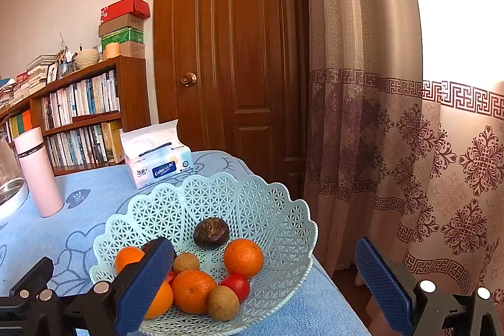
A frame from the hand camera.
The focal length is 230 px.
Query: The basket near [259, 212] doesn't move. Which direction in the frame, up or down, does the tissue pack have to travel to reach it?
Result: down
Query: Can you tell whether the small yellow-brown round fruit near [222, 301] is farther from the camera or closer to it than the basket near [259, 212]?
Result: closer
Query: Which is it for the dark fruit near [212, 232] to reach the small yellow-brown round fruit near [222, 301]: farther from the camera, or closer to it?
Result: closer
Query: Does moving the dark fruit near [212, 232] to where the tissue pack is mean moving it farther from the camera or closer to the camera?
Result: farther
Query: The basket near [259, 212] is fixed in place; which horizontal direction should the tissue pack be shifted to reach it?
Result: right
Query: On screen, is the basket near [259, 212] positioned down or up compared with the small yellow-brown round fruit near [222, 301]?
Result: up
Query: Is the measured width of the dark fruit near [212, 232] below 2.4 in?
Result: yes
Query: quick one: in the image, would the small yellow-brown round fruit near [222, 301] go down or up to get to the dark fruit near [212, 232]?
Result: up
